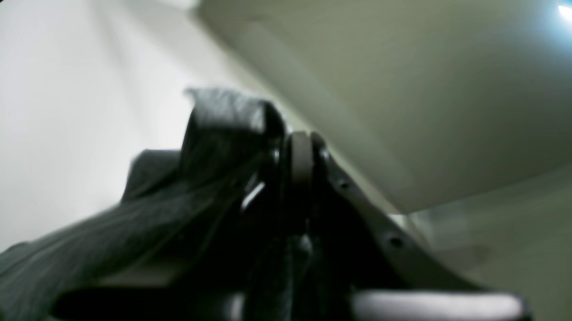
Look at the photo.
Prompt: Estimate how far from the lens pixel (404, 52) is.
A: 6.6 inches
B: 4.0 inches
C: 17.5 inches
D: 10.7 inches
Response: C: 17.5 inches

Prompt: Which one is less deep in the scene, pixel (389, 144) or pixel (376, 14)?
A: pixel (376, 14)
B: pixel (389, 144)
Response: A: pixel (376, 14)

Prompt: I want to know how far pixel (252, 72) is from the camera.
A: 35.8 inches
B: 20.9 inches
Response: B: 20.9 inches

